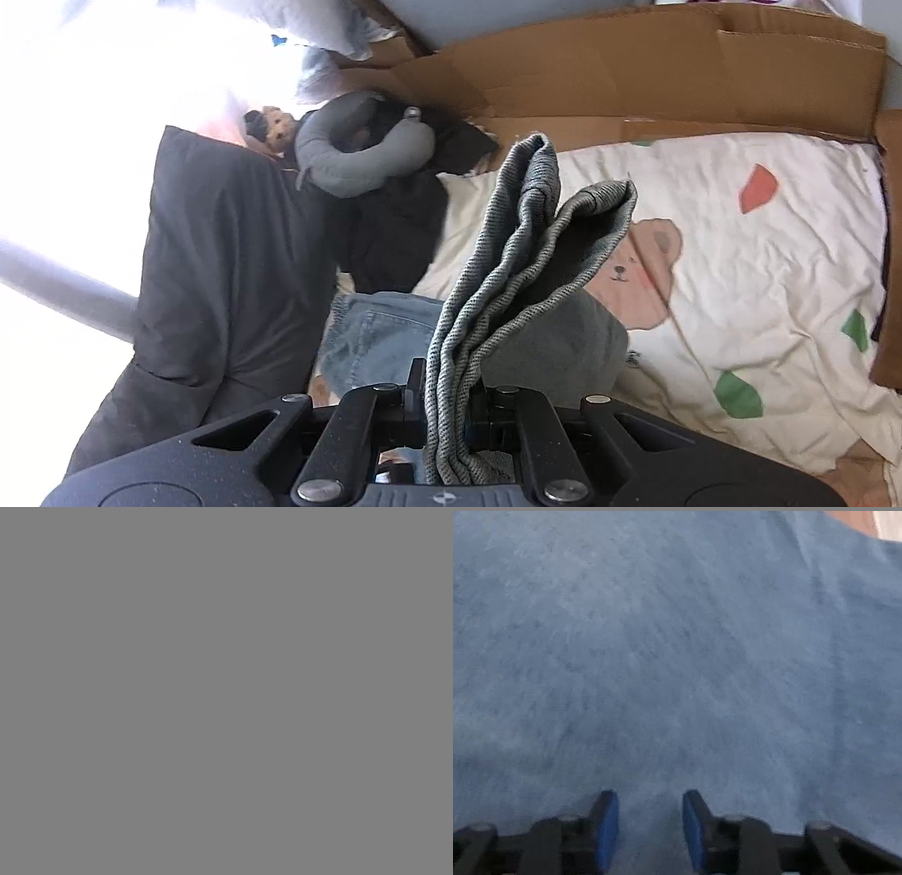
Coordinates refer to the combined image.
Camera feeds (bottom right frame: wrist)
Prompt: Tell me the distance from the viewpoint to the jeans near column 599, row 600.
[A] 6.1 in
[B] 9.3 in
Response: A

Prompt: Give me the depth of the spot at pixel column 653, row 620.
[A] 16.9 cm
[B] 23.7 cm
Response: A

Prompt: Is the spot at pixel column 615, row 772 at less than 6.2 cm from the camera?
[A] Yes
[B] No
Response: B

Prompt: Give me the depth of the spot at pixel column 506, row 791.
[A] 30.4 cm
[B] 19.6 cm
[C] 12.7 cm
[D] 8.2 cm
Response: C

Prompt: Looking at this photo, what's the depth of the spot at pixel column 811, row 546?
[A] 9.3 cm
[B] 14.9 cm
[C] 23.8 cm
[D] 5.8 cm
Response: C

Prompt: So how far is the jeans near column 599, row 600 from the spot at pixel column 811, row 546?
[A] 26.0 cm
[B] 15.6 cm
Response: B

